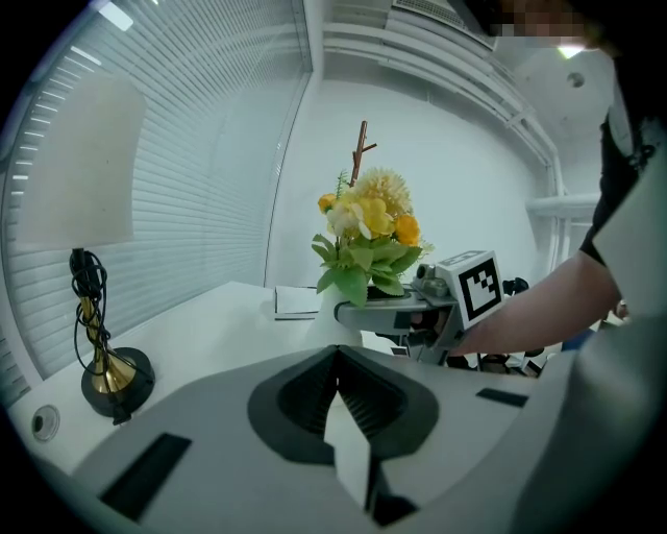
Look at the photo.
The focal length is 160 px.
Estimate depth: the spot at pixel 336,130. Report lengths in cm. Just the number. 116.2
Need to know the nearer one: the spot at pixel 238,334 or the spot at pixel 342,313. spot at pixel 342,313
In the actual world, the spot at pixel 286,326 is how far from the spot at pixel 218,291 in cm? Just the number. 33.4
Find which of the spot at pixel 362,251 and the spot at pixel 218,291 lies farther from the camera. spot at pixel 218,291
